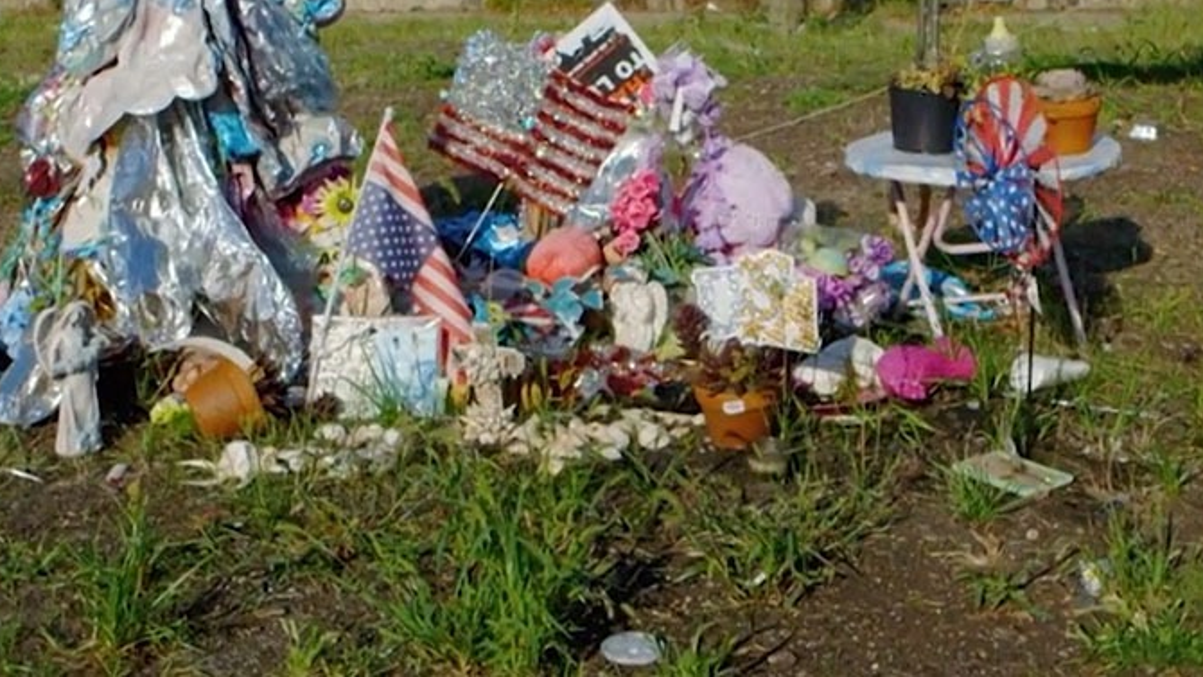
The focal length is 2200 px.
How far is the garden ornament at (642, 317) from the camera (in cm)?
644.9
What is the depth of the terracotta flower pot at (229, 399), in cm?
570.7
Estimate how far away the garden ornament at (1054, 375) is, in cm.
604.3
